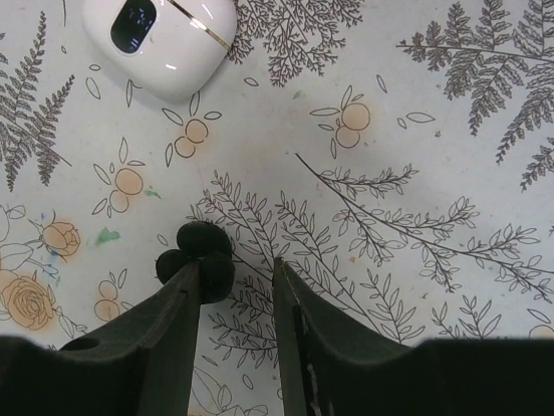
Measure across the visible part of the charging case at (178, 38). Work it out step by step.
True span ≈ 5.1 cm
Endpoints: (89, 38), (233, 38)
Span in the image = 233 - 89 = 144 px
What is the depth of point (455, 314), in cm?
14.8
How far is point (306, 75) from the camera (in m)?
0.144
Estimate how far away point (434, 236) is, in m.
0.144
